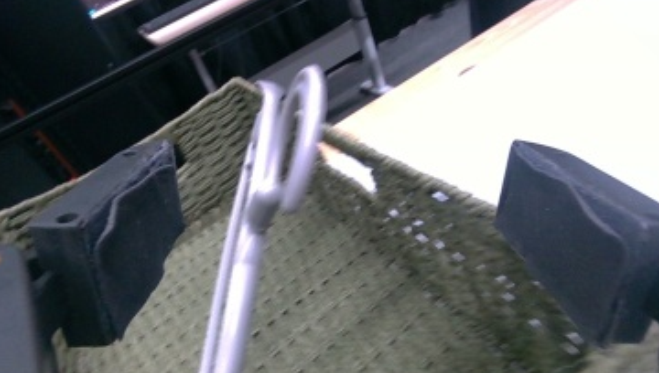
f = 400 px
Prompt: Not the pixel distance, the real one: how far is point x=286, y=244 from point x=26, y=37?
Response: 161cm

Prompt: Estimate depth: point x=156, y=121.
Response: 152cm

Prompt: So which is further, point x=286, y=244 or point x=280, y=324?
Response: point x=286, y=244

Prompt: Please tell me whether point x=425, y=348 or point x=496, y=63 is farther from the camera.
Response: point x=496, y=63

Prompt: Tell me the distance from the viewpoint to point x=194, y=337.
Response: 31cm

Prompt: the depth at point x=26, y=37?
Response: 139cm

